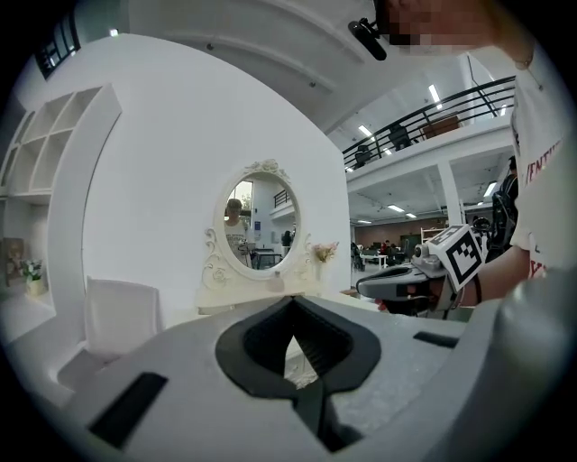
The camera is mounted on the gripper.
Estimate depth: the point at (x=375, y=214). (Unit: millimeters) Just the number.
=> 4846
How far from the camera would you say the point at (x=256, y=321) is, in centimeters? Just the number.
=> 6.6
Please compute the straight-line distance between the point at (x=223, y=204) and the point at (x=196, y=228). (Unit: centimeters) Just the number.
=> 18.9
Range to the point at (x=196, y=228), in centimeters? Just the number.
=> 63.1
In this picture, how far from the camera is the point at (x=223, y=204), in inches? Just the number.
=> 26.1
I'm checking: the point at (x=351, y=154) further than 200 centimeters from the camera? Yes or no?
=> yes
